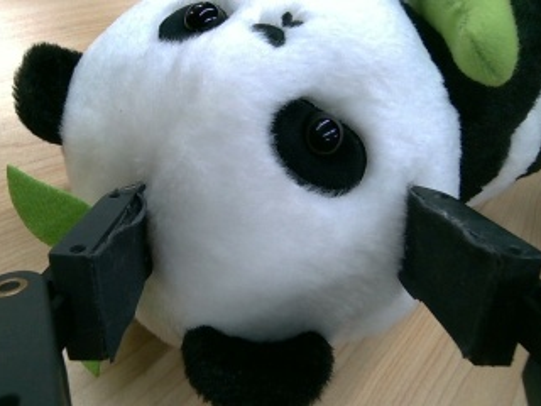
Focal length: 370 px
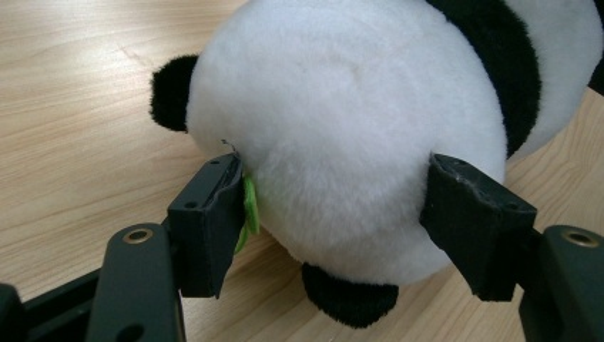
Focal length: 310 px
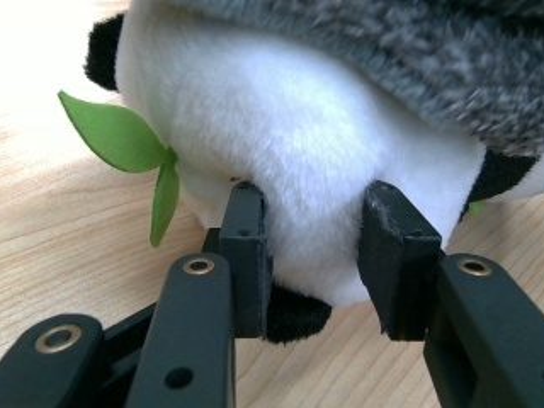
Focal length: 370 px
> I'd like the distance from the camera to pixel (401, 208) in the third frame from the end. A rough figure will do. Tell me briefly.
About 89 mm from the camera.
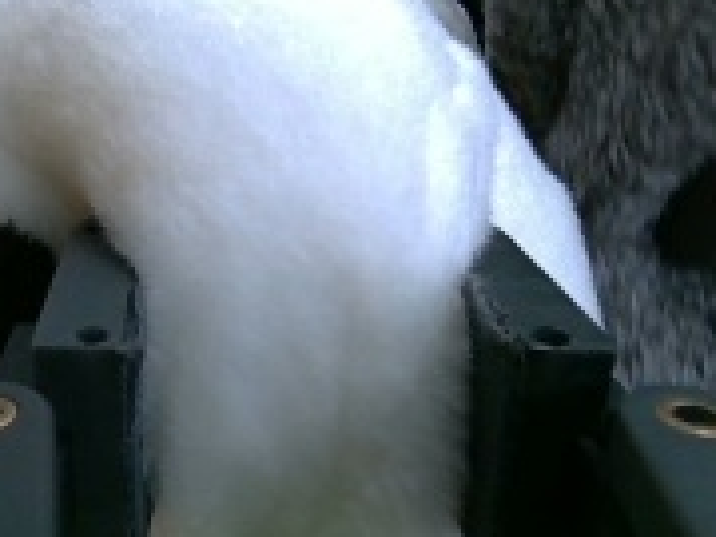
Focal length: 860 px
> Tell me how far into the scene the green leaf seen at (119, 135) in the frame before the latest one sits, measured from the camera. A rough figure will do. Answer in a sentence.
The camera is 109 mm from the green leaf seen at (119, 135) in the frame before the latest one.
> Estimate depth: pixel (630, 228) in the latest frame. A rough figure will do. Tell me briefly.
192 mm, roughly.
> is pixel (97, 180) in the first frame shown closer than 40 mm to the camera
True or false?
false
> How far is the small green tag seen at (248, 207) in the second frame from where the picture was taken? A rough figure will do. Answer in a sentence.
That's 93 mm.
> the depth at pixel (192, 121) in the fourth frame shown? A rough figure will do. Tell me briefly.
Close to 86 mm.
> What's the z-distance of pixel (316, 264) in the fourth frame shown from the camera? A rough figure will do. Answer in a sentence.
I'd estimate 88 mm.
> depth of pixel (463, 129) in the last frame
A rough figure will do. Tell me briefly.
Approximately 97 mm.
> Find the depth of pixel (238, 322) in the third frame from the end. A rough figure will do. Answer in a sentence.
That's 134 mm.
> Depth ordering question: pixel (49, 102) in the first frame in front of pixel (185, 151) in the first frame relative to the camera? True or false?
false
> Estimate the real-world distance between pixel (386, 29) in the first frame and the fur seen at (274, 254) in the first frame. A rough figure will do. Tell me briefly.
Estimated: 69 mm.
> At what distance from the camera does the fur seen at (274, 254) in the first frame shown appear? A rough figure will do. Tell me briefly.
Maybe 90 mm.
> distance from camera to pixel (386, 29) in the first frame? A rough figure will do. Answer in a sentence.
Its depth is about 103 mm.
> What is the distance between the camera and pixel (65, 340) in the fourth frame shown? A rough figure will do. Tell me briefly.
Somewhere near 74 mm.
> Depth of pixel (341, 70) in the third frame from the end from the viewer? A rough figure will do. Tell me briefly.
Depth: 103 mm.
